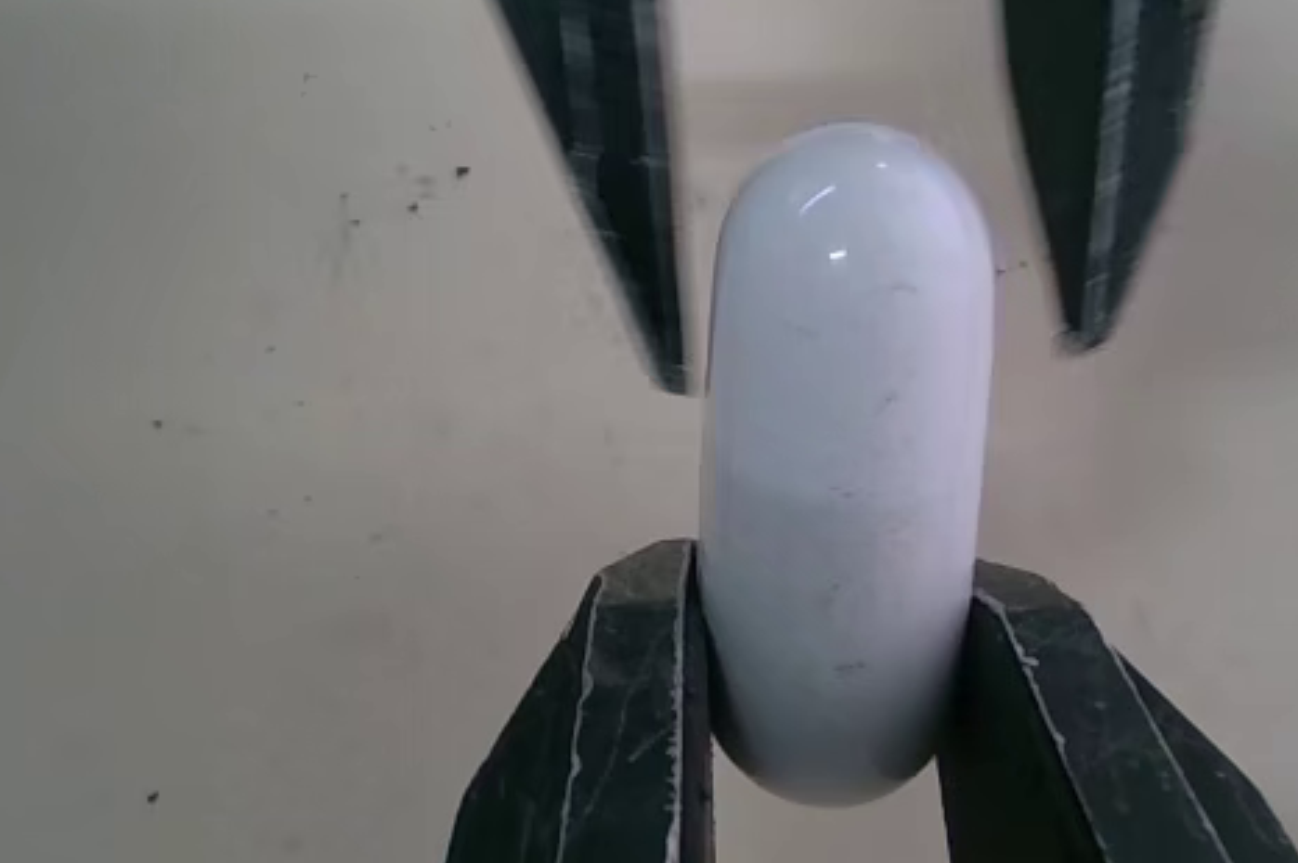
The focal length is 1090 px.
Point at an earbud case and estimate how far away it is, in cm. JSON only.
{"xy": [848, 396], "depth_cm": 7.2}
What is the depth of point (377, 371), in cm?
15.9
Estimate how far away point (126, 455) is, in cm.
15.6
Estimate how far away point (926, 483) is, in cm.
7.4
